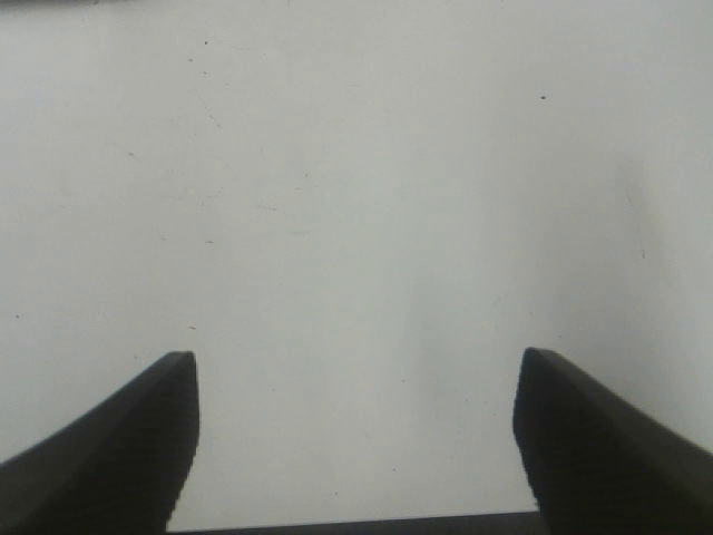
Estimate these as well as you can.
Which is more close to camera, point 48,153 or point 576,483?
Point 576,483

Which sits closer to the camera, point 569,386 or point 316,52, in this frame?
Point 569,386

Could you estimate how far point 324,398 is from the camera?
Approx. 324 mm

